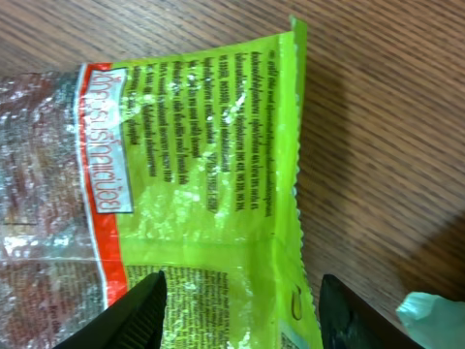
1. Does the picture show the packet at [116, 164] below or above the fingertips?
Above.
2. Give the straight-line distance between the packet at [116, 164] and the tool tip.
5.4 centimetres.
